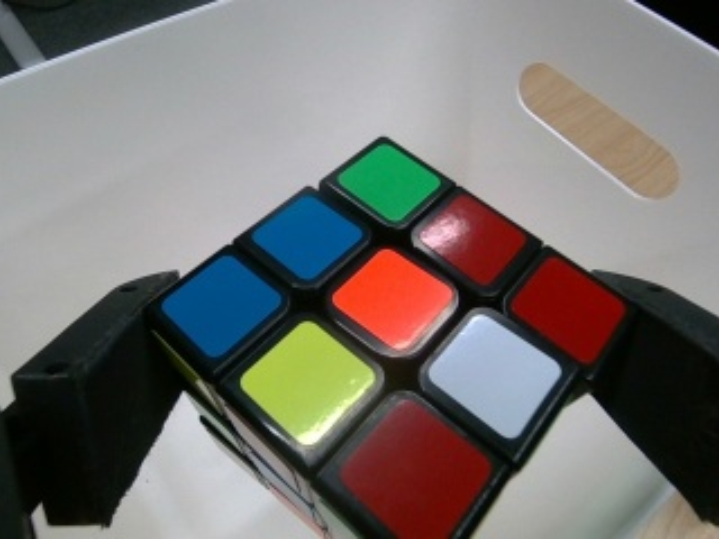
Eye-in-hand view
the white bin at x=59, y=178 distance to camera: 16.4 centimeters.
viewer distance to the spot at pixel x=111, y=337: 7.0 centimeters.
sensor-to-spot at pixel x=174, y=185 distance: 20.1 centimeters.
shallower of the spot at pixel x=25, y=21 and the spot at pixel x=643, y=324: The spot at pixel x=643, y=324.
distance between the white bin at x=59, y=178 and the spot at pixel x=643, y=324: 17.7 centimeters.
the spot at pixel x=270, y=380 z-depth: 7.0 centimeters.
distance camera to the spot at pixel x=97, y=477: 6.7 centimeters.
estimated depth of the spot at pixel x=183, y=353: 7.3 centimeters.
